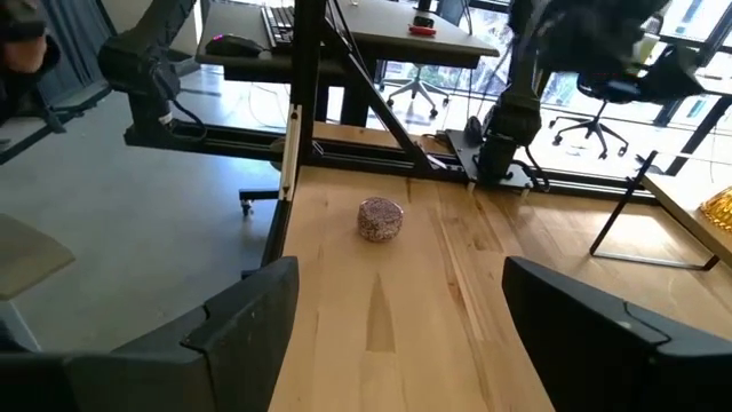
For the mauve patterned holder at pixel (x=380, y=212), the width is 5.8 cm.
